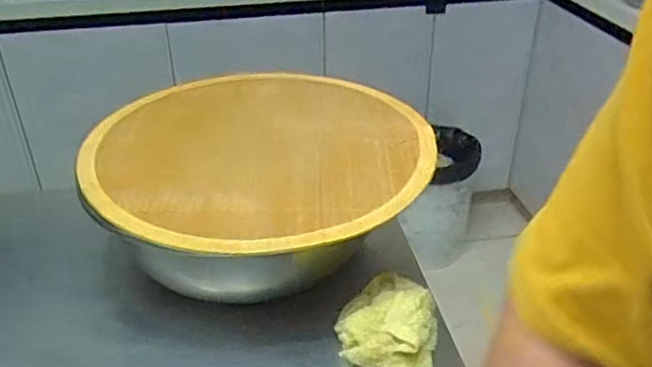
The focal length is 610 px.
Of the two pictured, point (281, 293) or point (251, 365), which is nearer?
point (251, 365)

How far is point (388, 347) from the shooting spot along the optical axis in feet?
1.767

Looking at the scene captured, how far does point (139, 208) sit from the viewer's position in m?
0.558

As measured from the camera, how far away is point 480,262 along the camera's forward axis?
2.070 metres

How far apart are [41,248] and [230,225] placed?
308mm

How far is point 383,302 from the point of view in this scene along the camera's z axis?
22.89 inches

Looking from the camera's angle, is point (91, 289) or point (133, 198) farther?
point (91, 289)

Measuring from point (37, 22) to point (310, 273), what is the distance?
1237mm

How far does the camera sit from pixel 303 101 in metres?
0.754

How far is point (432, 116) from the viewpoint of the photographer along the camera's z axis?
1.828 meters

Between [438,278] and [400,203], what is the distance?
4.955 ft

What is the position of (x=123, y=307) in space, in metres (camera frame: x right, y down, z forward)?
(-0.204, 0.126, 0.619)

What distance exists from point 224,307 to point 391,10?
1254 millimetres

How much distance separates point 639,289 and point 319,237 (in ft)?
1.011

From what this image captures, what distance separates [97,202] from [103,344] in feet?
0.474

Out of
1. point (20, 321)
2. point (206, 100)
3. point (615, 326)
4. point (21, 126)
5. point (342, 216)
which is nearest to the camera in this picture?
point (615, 326)

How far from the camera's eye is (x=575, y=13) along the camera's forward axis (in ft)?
5.822

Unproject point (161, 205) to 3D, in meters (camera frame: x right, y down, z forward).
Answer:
(-0.150, 0.020, 0.560)

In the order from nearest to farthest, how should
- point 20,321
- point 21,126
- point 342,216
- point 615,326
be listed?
point 615,326, point 342,216, point 20,321, point 21,126

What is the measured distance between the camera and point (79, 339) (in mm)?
598

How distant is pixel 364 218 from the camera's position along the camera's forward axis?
0.541 meters

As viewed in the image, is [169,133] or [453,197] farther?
[453,197]

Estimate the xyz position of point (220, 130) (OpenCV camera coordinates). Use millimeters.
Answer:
(-118, -59, 687)
